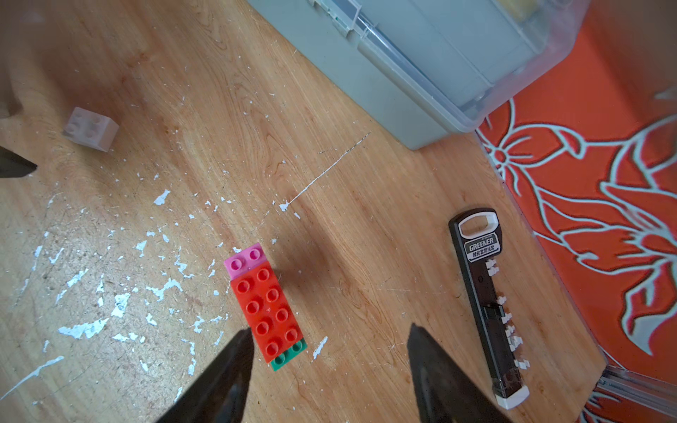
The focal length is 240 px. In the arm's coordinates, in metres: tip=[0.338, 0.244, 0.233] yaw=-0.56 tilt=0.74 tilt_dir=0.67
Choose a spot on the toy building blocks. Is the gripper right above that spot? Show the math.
Toy building blocks: pixel (267, 311)
Going straight down, the gripper lands at: (282, 288)
Gap right in the picture ~ -0.022 m
Gap up in the picture ~ -0.006 m
Picture right, in the arm's axes = (cos(yaw), sin(yaw)) = (cos(-0.56), sin(-0.56)) = (0.847, -0.531)
Picture up, in the arm's axes = (-sin(yaw), cos(yaw)) = (0.531, 0.847)
Move = gap right * picture right + gap up * picture up = -0.022 * (0.847, -0.531) + (-0.006) * (0.531, 0.847) = (-0.022, 0.007) m
Target = tip + move = (0.338, 0.244) + (-0.022, 0.007) = (0.316, 0.251) m
Length of the move = sqrt((-0.022)**2 + 0.007**2) = 0.023 m
Lined up (within 0.02 m)? 0.023 >= 0.02, so no
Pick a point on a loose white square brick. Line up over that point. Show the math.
Loose white square brick: pixel (90, 129)
Going straight down, the gripper lands at: (282, 288)
Gap right in the picture ~ -0.212 m
Gap up in the picture ~ 0.156 m
Picture right, in the arm's axes = (cos(yaw), sin(yaw)) = (cos(-0.56), sin(-0.56)) = (0.847, -0.531)
Picture up, in the arm's axes = (-sin(yaw), cos(yaw)) = (0.531, 0.847)
Move = gap right * picture right + gap up * picture up = -0.212 * (0.847, -0.531) + 0.156 * (0.531, 0.847) = (-0.097, 0.245) m
Target = tip + move = (0.338, 0.244) + (-0.097, 0.245) = (0.241, 0.489) m
Length of the move = sqrt((-0.097)**2 + 0.245**2) = 0.264 m
Lined up to begin with (within 0.02 m)? 0.264 >= 0.02, so no
